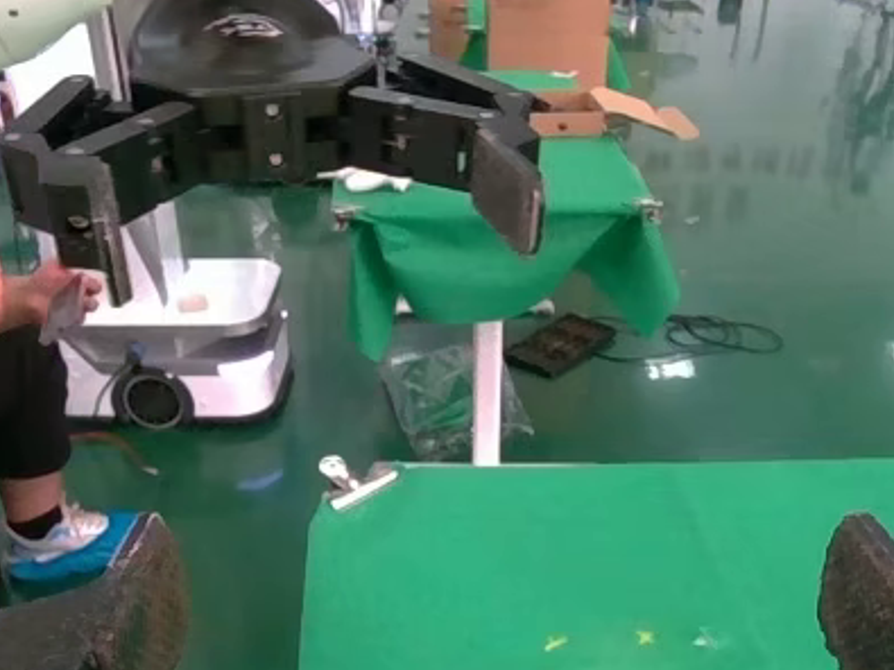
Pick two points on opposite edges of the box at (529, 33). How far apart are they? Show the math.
True size ≈ 32.3 cm
Edges: (487, 33), (607, 33)
Apparent size = 607 − 487 = 120 px
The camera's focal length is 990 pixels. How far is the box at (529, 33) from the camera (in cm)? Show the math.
Distance = focal length × true size ÷ apparent size = 990 × 32.3 ÷ 120 = 266.5 cm
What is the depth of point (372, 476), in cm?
90.9
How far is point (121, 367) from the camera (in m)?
2.299
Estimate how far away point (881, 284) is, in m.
2.863
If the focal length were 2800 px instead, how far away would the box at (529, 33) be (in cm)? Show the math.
Distance = focal length × true size ÷ apparent size = 2800 × 32.3 ÷ 120 = 753.7 cm
